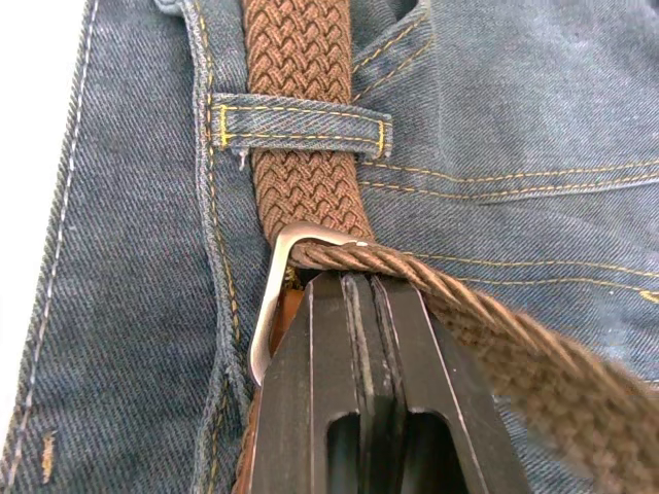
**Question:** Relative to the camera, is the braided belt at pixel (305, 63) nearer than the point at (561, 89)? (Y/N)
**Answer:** Y

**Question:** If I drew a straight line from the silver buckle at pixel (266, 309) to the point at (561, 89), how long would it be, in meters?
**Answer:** 0.136m

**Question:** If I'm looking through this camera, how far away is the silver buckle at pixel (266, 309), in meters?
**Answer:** 0.081m

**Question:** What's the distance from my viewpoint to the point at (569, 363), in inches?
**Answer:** 2.6in

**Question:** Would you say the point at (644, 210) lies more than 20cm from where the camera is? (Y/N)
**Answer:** N

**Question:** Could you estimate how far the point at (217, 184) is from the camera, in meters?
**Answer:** 0.097m

